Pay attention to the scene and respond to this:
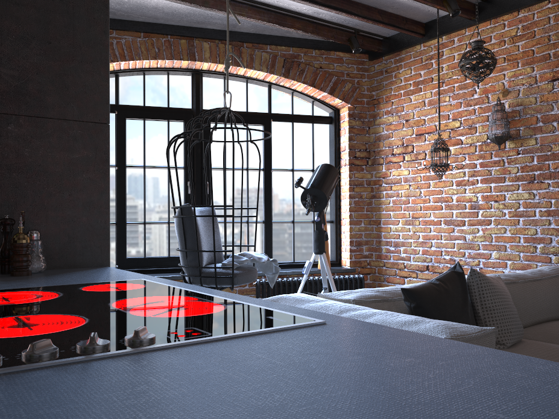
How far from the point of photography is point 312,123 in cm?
545

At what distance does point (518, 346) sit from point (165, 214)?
40.6 metres

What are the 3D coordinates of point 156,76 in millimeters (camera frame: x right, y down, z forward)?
(-9603, -10359, 41902)

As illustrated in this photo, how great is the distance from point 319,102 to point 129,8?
2008mm

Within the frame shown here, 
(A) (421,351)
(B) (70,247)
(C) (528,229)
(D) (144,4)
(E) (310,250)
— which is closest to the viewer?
(A) (421,351)

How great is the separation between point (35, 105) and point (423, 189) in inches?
145

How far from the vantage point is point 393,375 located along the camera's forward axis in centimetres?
54

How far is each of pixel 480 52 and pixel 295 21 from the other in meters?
1.54

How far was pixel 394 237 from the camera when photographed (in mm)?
5056

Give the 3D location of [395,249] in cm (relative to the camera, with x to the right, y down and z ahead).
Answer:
(110, 38, 506)

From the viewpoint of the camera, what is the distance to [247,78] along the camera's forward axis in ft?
17.0

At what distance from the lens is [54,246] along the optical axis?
1.78m

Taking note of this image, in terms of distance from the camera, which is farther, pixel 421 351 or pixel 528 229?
pixel 528 229

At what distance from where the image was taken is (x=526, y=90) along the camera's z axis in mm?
3982

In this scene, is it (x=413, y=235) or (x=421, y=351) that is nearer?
(x=421, y=351)

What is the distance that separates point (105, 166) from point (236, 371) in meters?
1.47

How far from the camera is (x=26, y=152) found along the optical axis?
5.70ft

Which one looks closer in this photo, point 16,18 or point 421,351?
point 421,351

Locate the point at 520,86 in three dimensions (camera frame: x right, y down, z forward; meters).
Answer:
(1.83, -0.93, 4.02)

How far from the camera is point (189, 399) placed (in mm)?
475

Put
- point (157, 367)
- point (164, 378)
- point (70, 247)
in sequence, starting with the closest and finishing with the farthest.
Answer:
point (164, 378)
point (157, 367)
point (70, 247)

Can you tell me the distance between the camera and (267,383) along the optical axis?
519mm

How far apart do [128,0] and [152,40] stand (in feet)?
1.60
